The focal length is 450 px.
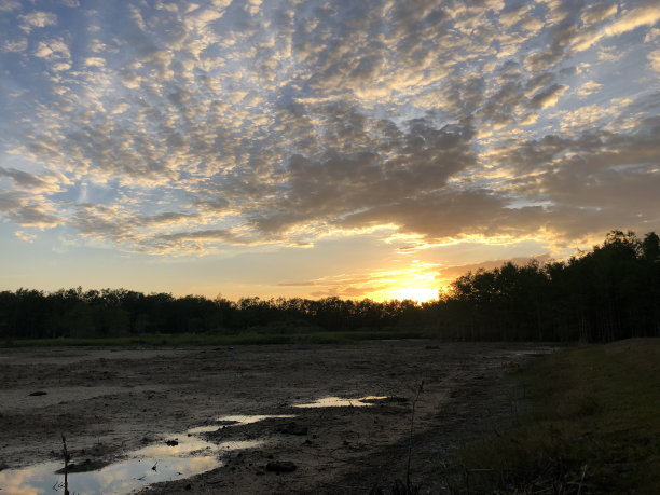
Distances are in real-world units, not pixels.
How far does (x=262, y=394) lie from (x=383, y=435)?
39.3 feet

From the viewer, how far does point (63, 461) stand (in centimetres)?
1319

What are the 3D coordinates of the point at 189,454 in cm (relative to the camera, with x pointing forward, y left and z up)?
(1333, 417, -614)

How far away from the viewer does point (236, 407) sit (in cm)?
2166

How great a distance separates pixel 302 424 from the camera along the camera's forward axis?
1742 centimetres

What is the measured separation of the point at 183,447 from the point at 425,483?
793cm

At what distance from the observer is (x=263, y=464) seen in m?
12.2

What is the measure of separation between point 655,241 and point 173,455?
85492mm

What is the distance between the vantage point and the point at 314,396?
987 inches

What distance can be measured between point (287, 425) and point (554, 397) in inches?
466

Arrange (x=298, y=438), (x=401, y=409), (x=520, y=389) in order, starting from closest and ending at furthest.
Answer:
1. (x=298, y=438)
2. (x=401, y=409)
3. (x=520, y=389)

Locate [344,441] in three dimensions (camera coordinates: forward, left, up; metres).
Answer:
(14.60, -0.47, -6.31)

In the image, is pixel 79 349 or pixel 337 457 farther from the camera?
pixel 79 349

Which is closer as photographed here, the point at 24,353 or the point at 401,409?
the point at 401,409

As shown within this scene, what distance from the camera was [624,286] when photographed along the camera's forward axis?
72.3 m

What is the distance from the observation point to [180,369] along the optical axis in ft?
137

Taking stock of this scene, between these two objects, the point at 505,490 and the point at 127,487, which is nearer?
the point at 505,490

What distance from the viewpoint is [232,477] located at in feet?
36.6

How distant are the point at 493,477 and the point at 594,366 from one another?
80.2ft

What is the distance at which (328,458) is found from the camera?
1285cm

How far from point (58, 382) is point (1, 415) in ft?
46.8

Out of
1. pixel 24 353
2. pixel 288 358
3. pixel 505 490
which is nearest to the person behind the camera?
pixel 505 490

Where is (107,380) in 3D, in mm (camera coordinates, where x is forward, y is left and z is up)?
(32750, 16233, -9669)
